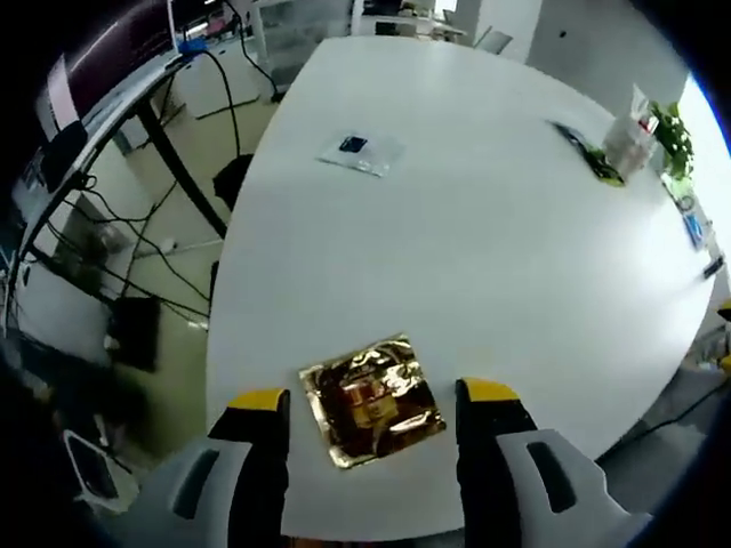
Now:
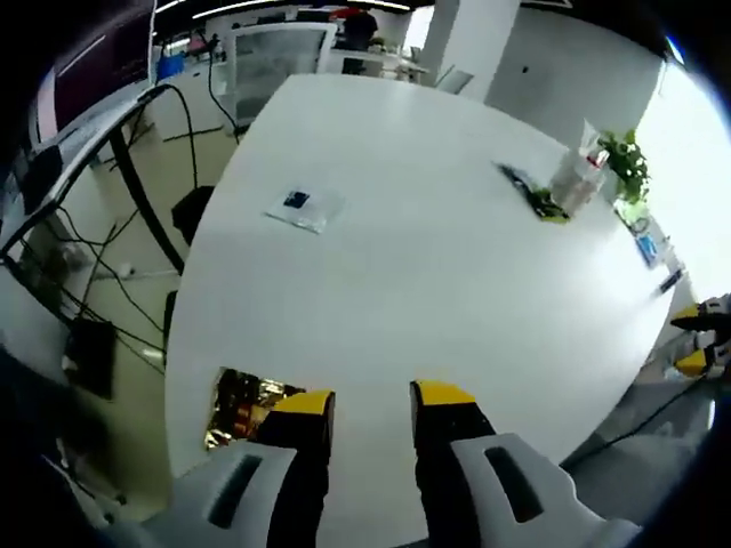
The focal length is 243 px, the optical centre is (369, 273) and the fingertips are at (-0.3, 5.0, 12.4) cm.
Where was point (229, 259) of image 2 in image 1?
[281, 207]
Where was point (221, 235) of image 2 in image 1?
[273, 181]
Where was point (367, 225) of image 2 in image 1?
[432, 170]
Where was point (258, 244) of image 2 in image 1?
[315, 190]
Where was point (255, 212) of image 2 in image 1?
[309, 158]
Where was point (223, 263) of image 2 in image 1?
[275, 211]
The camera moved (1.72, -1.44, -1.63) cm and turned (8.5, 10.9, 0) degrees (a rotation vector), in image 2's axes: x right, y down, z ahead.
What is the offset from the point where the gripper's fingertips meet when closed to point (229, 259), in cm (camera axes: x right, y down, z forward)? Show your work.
Match in image 1: (281, 207)
Lens distortion: too large to triangulate
Estimated depth ~ 18.0 cm
Right of the camera ~ -11.9 cm
Down from the camera ~ -1.2 cm
Offset = (right, down, depth) - fingertips = (-11.9, -1.2, 18.0) - (-0.3, 5.0, 12.4) = (-11.6, -6.2, 5.6) cm
Between the fingers? no
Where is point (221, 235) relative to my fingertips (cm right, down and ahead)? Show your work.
Match in image 1: (273, 181)
Lens distortion: too large to triangulate
Estimated depth ~ 19.1 cm
Right of the camera ~ -13.6 cm
Down from the camera ~ -3.5 cm
Offset = (right, down, depth) - fingertips = (-13.6, -3.5, 19.1) - (-0.3, 5.0, 12.4) = (-13.3, -8.5, 6.7) cm
Between the fingers? no
